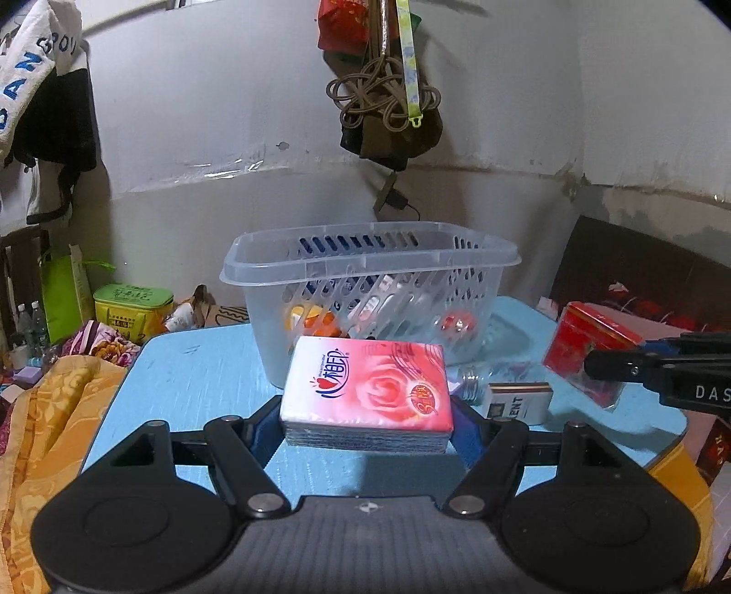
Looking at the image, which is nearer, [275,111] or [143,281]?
[275,111]

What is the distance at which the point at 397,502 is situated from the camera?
0.202 feet

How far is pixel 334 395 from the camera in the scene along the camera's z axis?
0.443ft

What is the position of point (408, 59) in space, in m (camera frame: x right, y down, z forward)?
(0.105, -0.642, 0.633)

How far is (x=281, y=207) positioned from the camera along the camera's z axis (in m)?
1.004

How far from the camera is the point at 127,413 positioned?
0.878 ft

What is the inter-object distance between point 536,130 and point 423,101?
0.659m

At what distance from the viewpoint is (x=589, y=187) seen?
3.646 ft

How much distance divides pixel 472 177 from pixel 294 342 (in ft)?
3.442

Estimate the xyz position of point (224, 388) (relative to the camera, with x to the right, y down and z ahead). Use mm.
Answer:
(-141, 63, 317)

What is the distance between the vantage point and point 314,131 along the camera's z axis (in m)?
0.929

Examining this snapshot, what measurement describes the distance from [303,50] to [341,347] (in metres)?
1.106

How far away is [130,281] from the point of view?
0.972m

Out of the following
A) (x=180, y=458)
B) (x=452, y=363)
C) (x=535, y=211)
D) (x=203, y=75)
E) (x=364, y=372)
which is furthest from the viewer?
(x=535, y=211)

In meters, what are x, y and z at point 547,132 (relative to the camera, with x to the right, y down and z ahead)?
(0.716, -0.757, 1.043)

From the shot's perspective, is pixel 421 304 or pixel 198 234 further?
pixel 198 234

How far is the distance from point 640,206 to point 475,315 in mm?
1108

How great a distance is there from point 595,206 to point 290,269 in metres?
1.386

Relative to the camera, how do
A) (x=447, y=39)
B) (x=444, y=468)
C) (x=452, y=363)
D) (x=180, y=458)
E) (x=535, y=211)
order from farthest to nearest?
(x=535, y=211) > (x=447, y=39) > (x=452, y=363) > (x=444, y=468) > (x=180, y=458)

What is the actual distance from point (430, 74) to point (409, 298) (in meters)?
1.038

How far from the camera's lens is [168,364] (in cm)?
35.4

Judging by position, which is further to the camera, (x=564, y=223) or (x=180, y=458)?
(x=564, y=223)

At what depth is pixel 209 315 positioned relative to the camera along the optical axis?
3.445 feet
